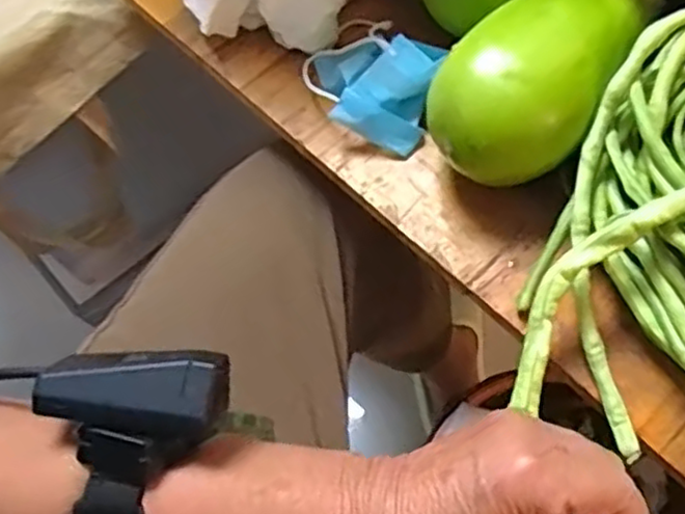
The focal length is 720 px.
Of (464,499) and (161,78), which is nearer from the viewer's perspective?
(464,499)

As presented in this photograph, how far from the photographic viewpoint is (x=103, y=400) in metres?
0.303

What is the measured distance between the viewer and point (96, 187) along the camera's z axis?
0.711 meters

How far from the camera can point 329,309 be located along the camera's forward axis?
52.7 centimetres

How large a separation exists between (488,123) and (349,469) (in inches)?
7.62

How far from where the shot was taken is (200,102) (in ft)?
2.235

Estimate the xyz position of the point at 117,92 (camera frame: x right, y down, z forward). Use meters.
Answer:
(-0.183, -0.138, 0.648)

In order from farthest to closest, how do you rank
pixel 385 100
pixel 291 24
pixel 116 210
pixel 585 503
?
pixel 116 210 > pixel 291 24 > pixel 385 100 > pixel 585 503

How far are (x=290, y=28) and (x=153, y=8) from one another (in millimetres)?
115

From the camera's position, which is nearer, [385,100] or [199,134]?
[385,100]

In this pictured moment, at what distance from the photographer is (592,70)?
381 mm

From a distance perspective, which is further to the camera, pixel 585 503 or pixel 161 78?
pixel 161 78

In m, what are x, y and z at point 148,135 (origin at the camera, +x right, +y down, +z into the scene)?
(-0.169, -0.110, 0.692)

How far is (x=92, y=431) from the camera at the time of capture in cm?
30.9

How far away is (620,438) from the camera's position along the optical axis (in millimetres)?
369

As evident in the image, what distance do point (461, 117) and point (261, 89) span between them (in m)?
0.175

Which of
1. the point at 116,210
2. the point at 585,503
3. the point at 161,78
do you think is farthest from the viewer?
the point at 116,210

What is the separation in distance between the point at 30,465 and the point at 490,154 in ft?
0.852

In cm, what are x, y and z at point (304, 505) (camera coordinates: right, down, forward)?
(-1.4, 10.2, 30.3)

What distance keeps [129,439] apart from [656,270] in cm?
26.7

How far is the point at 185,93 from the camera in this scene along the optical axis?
2.198ft

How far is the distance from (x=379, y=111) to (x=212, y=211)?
148 mm

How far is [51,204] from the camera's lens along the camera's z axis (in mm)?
699
